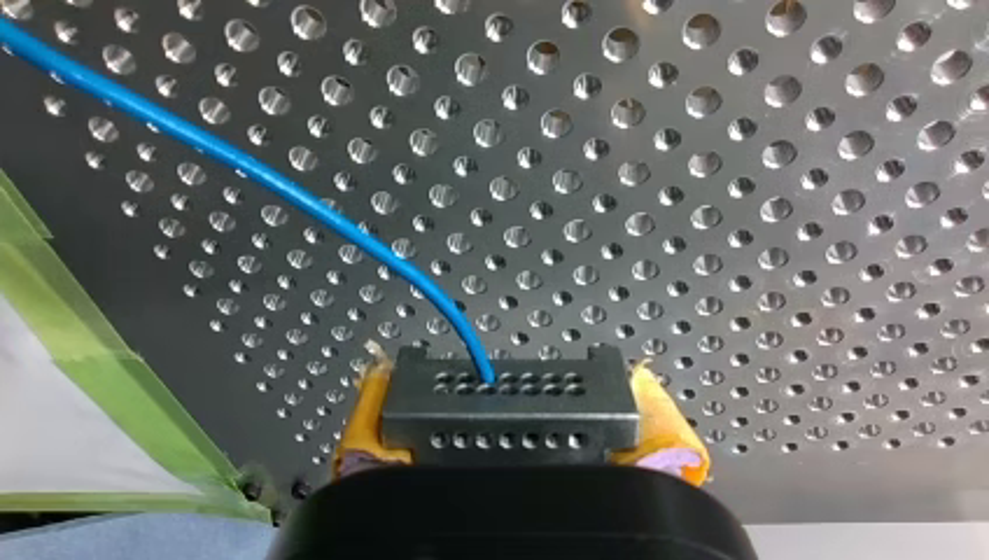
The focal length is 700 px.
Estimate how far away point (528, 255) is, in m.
0.239
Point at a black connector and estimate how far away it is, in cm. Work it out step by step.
Pixel: (509, 395)
Edge pixels: (383, 404), (633, 404)
Size in pixels = 633 - 383 = 250 px
Physical size ≈ 4.1 cm
Depth = focal length · physical size / size in pixels = 700 · 4.1 / 250 = 11.5 cm
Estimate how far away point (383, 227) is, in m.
0.238
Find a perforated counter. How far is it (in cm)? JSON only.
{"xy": [791, 234], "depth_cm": 22.1}
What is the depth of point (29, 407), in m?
0.350
